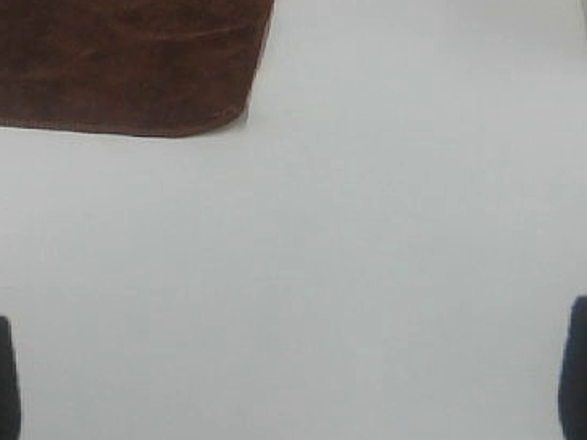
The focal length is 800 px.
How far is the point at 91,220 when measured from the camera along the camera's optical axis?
42.9cm

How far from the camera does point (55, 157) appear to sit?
1.494ft

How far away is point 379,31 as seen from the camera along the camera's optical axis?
0.508 metres

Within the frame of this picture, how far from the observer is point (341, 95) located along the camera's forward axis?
47.7 centimetres

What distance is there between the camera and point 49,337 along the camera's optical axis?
1.282 ft

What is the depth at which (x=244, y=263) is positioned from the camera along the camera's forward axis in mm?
411

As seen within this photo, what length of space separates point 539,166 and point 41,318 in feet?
0.891

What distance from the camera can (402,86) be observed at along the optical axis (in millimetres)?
480

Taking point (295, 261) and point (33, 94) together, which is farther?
point (33, 94)

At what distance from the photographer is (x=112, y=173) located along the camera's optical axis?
44.7cm

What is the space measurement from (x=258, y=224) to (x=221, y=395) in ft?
0.309

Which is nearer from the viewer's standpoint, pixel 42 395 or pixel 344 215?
pixel 42 395

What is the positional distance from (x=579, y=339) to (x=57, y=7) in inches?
18.95

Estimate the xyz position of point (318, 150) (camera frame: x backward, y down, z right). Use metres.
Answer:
(-0.453, -0.039, 0.014)

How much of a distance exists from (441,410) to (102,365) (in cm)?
15.5

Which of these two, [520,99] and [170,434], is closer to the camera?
[170,434]

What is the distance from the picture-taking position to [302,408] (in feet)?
1.204

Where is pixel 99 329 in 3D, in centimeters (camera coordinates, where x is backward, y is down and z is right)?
(-39.2, 5.2, -9.3)

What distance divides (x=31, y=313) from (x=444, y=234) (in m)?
0.210

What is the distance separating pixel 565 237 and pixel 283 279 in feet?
0.475

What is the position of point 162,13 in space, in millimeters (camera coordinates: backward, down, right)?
(-521, -136, -86)
